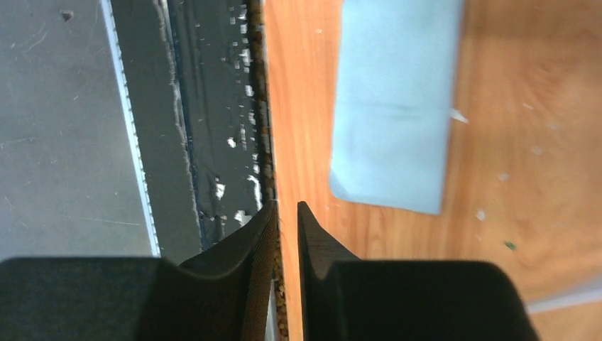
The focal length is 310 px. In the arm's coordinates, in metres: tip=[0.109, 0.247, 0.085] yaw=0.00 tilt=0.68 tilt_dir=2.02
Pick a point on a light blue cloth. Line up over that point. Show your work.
Light blue cloth: at (394, 102)
Where the gripper would land: (324, 171)
Offset right in the image ≈ 0.044 m
Offset up in the image ≈ 0.048 m
Image right, in the arm's axes = (cos(yaw), sin(yaw)) = (cos(0.00), sin(0.00)) = (1.000, 0.000)
Image up, in the arm's axes = (-sin(yaw), cos(yaw)) = (0.000, 1.000)
Move = offset right × image right + offset up × image up = 0.044 × (1.000, 0.000) + 0.048 × (0.000, 1.000) = (0.044, 0.048) m
New position = tip + move = (0.109, 0.247) + (0.044, 0.048) = (0.153, 0.295) m
Distance to move = √(0.044² + 0.048²) = 0.065 m
Lined up to begin with (within 0.02 m)? 0.065 ≥ 0.02, so no
